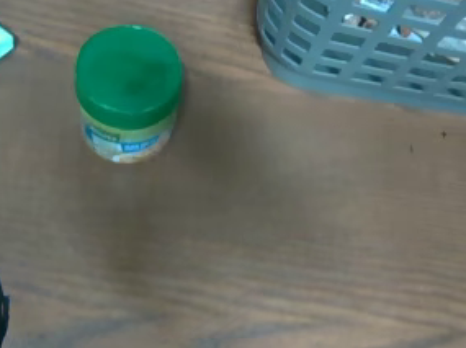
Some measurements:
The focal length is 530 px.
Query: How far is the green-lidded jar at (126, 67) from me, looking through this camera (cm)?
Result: About 33.1cm.
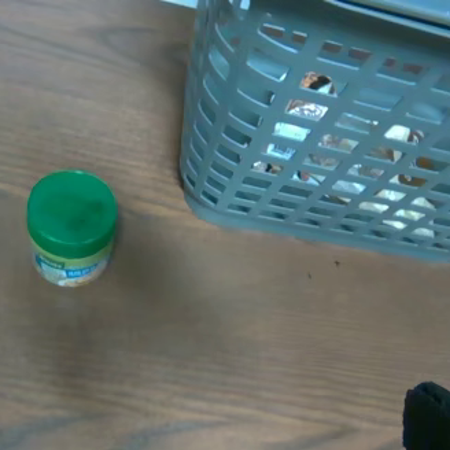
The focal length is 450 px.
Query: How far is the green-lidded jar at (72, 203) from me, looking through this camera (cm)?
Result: About 33.1cm.
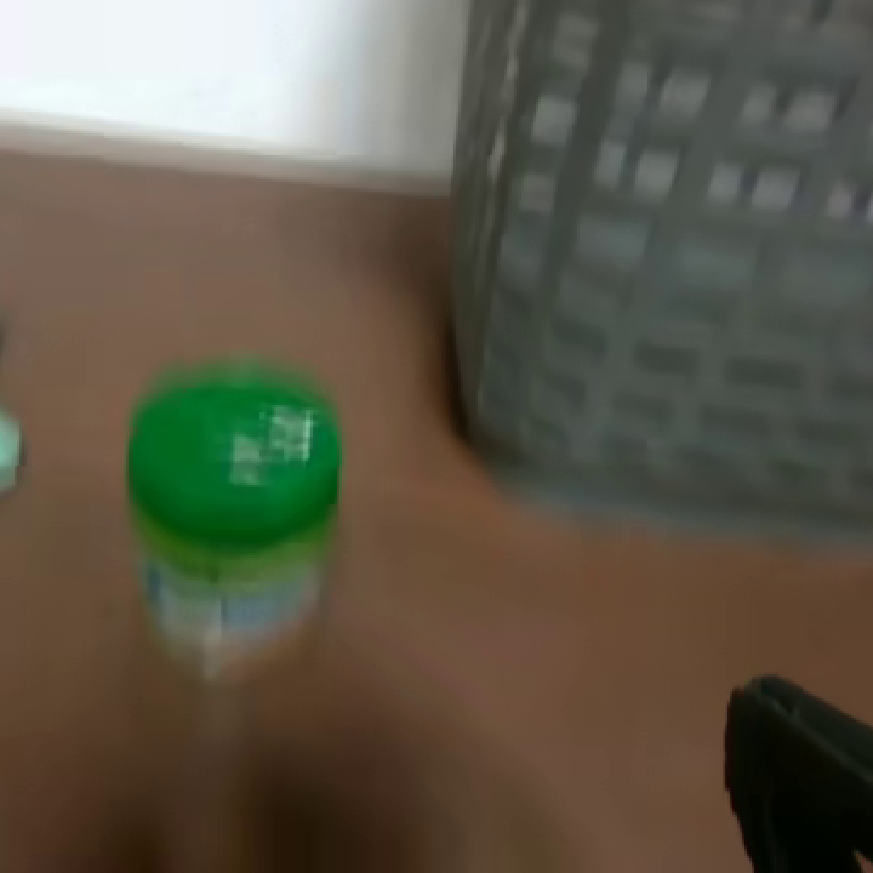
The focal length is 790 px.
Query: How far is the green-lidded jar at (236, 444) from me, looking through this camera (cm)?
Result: About 23.6cm.
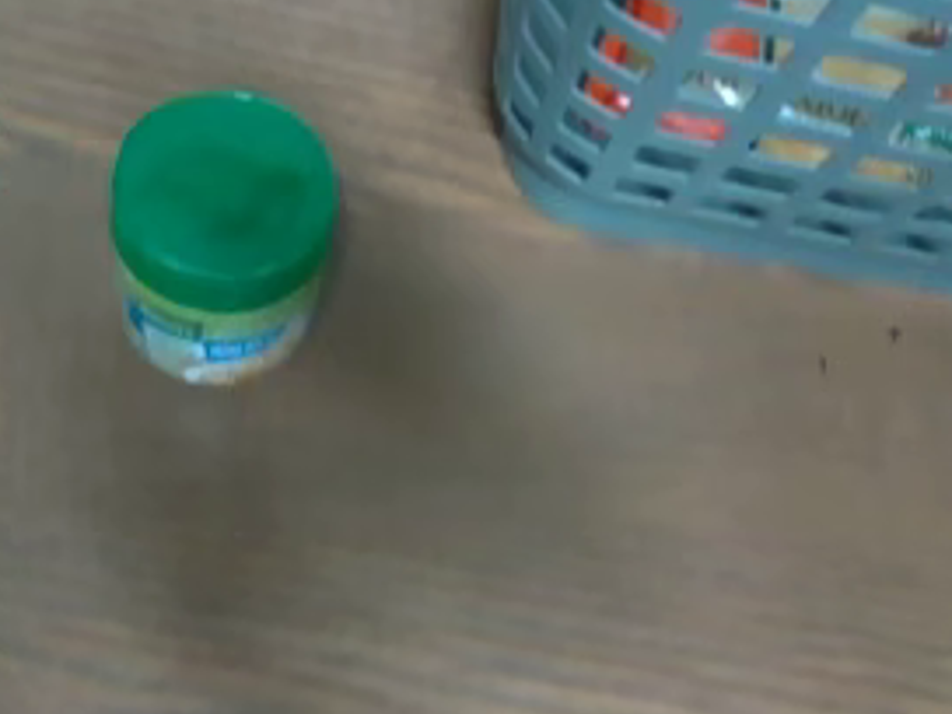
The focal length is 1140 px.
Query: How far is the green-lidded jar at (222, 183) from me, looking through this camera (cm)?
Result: About 33.4cm.
